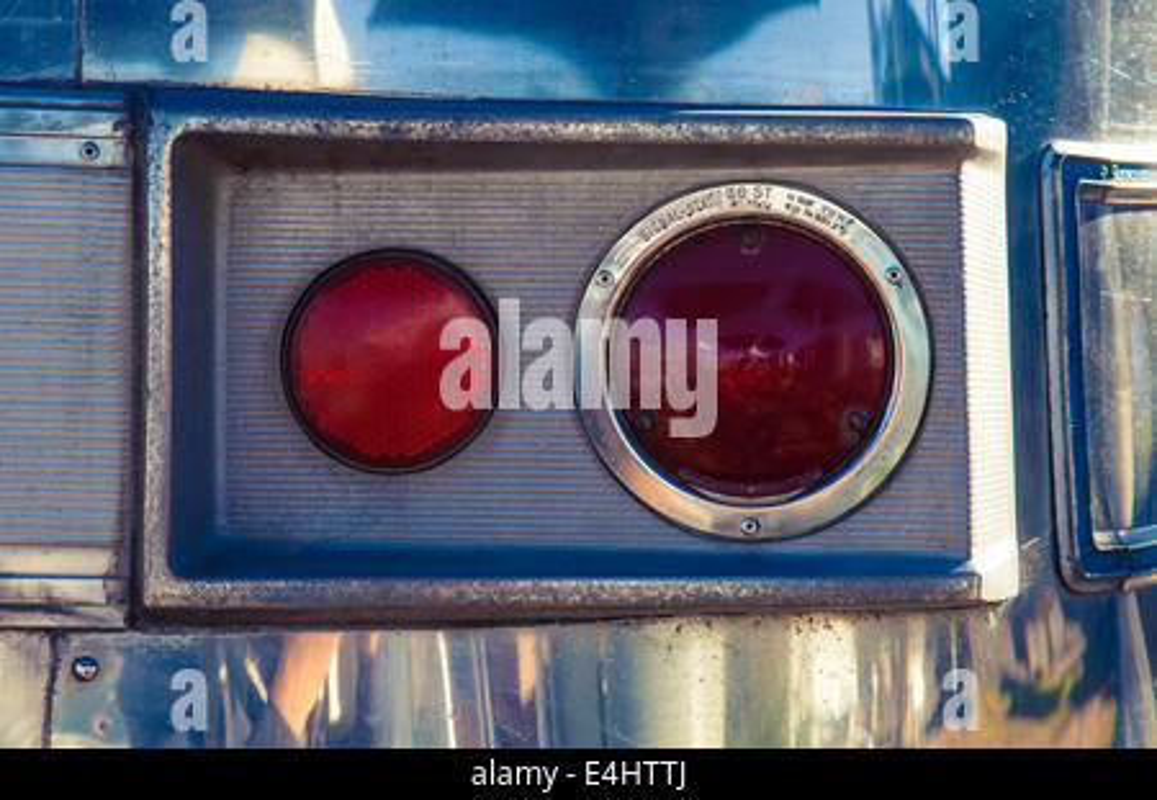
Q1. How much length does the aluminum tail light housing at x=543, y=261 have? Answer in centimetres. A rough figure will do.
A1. 32 cm.

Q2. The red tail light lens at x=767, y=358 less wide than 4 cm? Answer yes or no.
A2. No.

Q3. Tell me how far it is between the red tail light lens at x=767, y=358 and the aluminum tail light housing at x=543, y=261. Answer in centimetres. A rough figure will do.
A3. 9 cm.

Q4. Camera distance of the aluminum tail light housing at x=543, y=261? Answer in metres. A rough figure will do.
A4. 0.72 m.

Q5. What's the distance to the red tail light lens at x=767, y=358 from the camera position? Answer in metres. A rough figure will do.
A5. 0.70 m.

